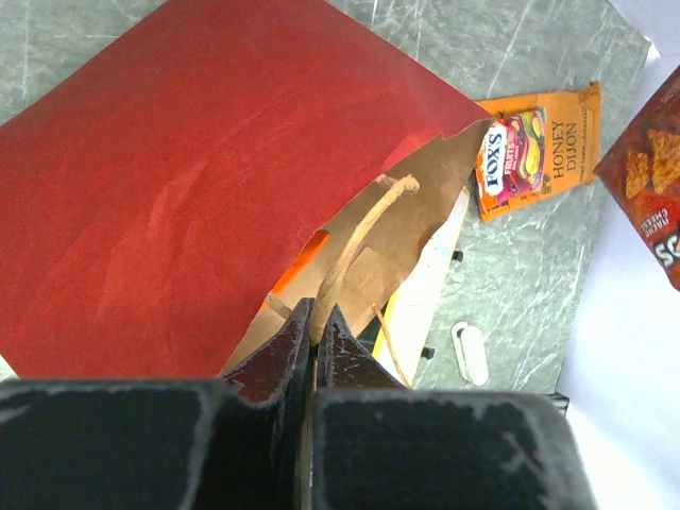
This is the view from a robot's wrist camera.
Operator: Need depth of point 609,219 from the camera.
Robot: About 84.2 centimeters from the camera.
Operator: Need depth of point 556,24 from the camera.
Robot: About 63.8 centimeters from the camera.
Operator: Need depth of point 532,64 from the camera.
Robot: About 63.0 centimeters from the camera.
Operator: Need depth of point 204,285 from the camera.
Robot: About 18.4 centimeters from the camera.
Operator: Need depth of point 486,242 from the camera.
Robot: About 65.5 centimeters from the camera.
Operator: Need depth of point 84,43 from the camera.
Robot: About 35.5 centimeters from the camera.
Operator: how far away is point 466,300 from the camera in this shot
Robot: About 66.0 centimeters.
